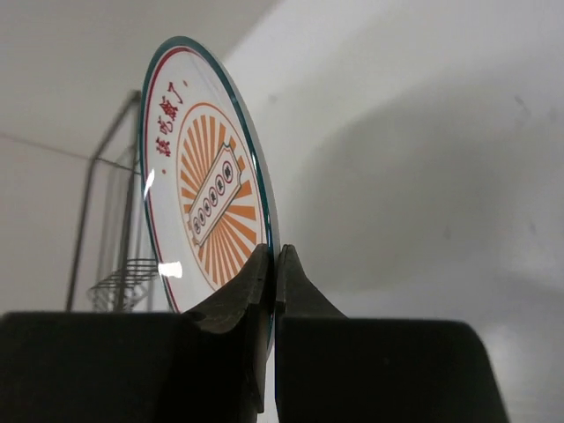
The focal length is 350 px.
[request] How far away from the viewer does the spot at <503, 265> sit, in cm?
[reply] Around 18.9 centimetres.
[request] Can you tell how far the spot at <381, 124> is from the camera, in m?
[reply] The spot at <381, 124> sits about 0.274 metres away.
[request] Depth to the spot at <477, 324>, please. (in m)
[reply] About 0.193 metres from the camera.
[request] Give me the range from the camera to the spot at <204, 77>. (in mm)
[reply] Roughly 165 millimetres from the viewpoint.
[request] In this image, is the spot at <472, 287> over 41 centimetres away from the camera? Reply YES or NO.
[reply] NO
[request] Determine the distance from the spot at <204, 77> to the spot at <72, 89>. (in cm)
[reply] I'd say 55.1 centimetres.
